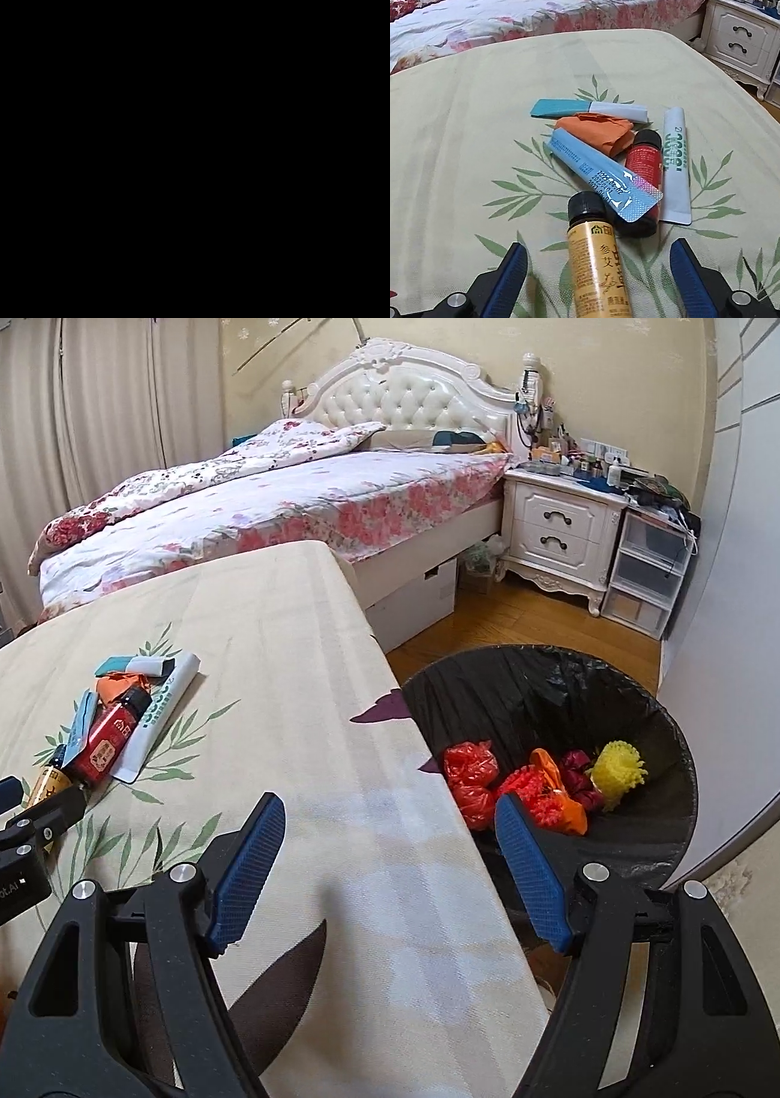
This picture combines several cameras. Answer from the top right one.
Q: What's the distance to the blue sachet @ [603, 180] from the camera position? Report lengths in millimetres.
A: about 139 mm
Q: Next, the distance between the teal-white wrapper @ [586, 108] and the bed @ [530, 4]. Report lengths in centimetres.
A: about 55.1 cm
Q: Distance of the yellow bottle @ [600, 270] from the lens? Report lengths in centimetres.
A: about 10.3 cm
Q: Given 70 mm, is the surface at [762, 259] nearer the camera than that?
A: no
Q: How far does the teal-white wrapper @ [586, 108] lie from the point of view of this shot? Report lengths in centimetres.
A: about 20.4 cm
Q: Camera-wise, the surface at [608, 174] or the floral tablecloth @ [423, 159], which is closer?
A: the surface at [608, 174]
